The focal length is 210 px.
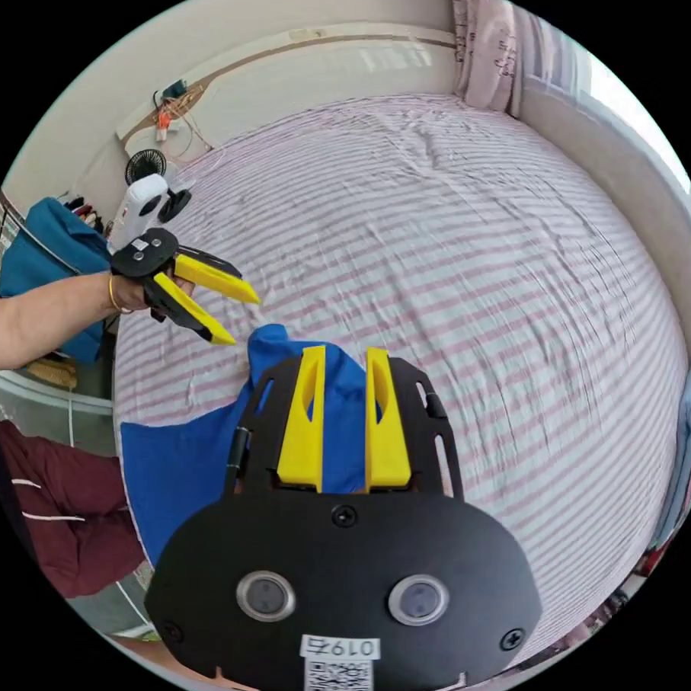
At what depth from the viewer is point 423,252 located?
31.1 cm

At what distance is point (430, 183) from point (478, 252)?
0.211 metres

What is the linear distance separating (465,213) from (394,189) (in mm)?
153

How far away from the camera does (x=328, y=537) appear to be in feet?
0.125

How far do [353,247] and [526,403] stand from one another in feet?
1.151

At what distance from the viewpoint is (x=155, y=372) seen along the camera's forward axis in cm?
34.0

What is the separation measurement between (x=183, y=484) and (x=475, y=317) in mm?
528

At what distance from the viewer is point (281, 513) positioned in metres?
0.043

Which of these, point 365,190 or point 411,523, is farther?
point 365,190

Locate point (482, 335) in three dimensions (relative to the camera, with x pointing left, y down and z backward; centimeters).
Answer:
(-18.6, -1.4, -25.4)

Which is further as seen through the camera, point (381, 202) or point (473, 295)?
point (381, 202)

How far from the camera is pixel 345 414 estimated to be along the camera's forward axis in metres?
0.252

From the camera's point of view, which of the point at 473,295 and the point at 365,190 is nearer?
the point at 473,295

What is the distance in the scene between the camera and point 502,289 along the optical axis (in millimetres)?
267

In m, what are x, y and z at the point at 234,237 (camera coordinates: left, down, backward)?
(0.250, -0.245, -0.408)

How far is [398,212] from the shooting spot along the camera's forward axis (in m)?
0.347

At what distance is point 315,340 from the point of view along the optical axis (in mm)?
293

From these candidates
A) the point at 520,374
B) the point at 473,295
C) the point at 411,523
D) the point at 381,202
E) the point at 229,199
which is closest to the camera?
the point at 411,523

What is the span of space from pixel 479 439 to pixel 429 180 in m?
0.501

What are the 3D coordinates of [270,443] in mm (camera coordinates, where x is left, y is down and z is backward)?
(26, 34, -66)

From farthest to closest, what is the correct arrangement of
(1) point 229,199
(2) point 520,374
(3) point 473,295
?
(1) point 229,199
(3) point 473,295
(2) point 520,374

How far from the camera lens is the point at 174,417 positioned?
300 mm

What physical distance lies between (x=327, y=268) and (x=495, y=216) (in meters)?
0.346
